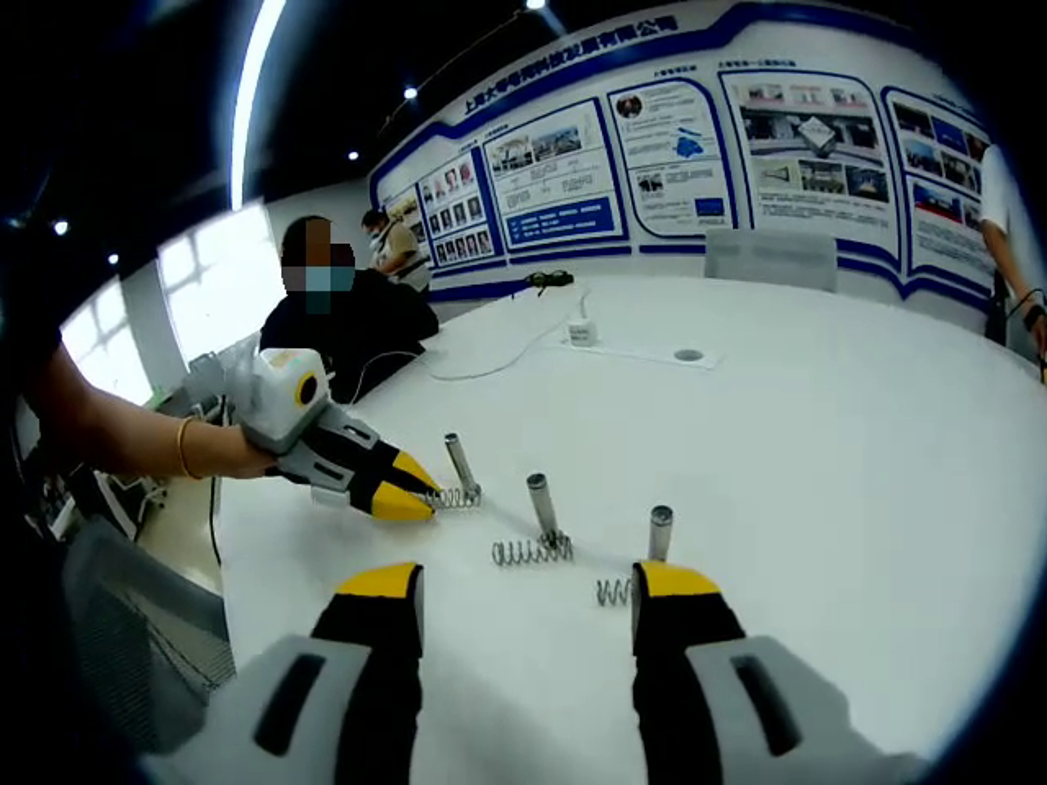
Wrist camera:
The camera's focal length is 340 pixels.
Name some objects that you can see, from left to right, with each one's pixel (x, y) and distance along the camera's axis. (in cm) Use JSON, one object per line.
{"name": "metal spring", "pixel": [450, 497], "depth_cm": 28.3}
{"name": "metal rod", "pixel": [452, 442], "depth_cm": 25.8}
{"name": "metal spring", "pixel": [521, 551], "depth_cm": 21.4}
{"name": "metal rod", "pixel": [540, 497], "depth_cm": 20.0}
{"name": "white power adapter", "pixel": [581, 331], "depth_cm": 51.5}
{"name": "metal spring", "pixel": [615, 592], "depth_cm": 17.5}
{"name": "metal rod", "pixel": [661, 519], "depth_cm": 15.2}
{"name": "gray chair", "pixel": [779, 257], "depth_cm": 71.2}

